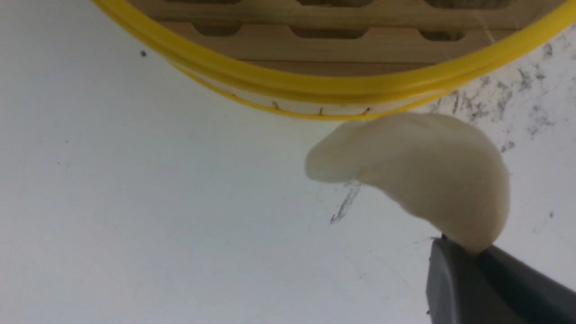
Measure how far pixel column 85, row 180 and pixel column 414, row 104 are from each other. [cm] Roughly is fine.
16 centimetres
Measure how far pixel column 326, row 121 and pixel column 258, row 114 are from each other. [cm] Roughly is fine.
3 centimetres
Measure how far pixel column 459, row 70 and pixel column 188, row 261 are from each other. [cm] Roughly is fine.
14 centimetres
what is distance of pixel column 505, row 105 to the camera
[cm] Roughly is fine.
18 centimetres
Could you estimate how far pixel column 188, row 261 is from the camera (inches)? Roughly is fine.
8 inches
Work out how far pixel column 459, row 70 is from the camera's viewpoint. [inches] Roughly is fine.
5 inches
